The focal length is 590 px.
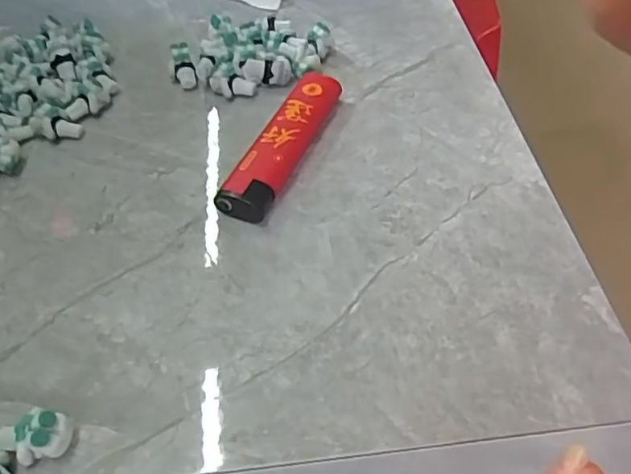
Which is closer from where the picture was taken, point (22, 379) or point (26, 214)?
point (22, 379)

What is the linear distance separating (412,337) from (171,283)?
3.14 inches

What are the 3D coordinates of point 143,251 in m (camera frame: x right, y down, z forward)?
(-0.059, 0.005, 0.202)

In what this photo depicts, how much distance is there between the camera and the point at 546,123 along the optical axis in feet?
4.928

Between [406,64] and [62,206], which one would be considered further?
[406,64]

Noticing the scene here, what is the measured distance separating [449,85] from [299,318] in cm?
13.5

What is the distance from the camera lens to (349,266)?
0.643 ft

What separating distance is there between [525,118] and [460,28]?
1301mm

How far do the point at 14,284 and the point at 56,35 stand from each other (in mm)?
134

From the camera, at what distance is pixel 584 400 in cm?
16.6

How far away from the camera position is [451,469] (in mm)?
154

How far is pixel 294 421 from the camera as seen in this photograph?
0.163m

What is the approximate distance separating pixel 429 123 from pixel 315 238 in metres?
0.076

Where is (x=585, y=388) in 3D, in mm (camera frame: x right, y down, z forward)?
(77, 43, 168)

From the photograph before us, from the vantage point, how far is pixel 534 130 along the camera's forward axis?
1.506 metres

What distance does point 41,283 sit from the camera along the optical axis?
0.194m

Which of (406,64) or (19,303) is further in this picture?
(406,64)

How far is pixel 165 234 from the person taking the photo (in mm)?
206

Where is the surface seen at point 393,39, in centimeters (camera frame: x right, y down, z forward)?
(3.8, -9.5, 28.2)

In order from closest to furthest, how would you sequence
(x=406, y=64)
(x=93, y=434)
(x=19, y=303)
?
(x=93, y=434)
(x=19, y=303)
(x=406, y=64)

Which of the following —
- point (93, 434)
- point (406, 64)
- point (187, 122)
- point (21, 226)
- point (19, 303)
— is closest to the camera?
point (93, 434)

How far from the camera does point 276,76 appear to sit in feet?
0.832

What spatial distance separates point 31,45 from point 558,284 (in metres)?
0.240
